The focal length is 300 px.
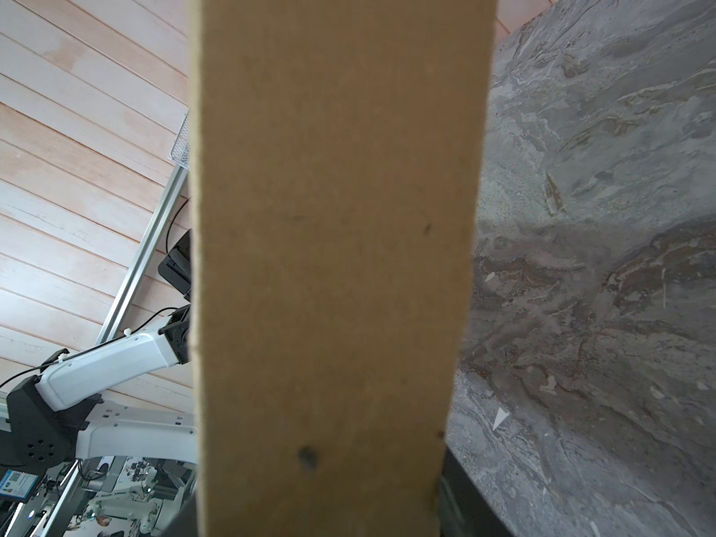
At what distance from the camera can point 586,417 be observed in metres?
0.221

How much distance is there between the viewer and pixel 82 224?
631 millimetres

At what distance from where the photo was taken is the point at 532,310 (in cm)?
28.3

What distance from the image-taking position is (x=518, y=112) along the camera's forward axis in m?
0.407

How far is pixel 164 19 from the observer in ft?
2.035

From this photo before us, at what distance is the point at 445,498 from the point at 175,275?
0.424 meters

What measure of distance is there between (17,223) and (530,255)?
958mm

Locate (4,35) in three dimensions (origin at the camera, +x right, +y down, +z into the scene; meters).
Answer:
(-0.720, -0.447, 0.540)

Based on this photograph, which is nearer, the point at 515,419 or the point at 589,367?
the point at 589,367

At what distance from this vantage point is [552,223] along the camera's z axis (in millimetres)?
301

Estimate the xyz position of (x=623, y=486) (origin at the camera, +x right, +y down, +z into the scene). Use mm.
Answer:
(154, 119, 194)

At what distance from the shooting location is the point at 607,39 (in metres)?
0.334

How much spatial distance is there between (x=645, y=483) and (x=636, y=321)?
89 millimetres

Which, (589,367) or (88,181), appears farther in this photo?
(88,181)

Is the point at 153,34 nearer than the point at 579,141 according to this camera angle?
No

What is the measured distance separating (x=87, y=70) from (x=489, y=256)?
86.4 cm

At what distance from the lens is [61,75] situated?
580 mm
